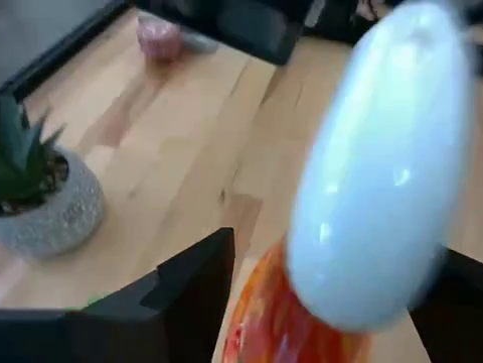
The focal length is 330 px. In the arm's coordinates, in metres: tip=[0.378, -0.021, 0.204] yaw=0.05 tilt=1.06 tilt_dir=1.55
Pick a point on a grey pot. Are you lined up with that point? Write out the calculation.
Grey pot: at (42, 232)
Going straight down, the gripper lands at: (313, 241)
Error right in the image ≈ -0.192 m
Error up in the image ≈ 0.086 m
Image right, in the arm's axes = (cos(yaw), sin(yaw)) = (cos(0.05), sin(0.05)) = (0.999, 0.050)
Image up, in the arm's axes = (-sin(yaw), cos(yaw)) = (-0.050, 0.999)
Move = error right * image right + error up * image up = -0.192 * (0.999, 0.050) + 0.086 * (-0.050, 0.999) = (-0.196, 0.076) m
Target = tip + move = (0.378, -0.021) + (-0.196, 0.076) = (0.182, 0.055) m
Length of the move = sqrt((-0.196)^2 + 0.076^2) = 0.210 m
Lined up (within 0.02 m)? 0.210 >= 0.02, so no
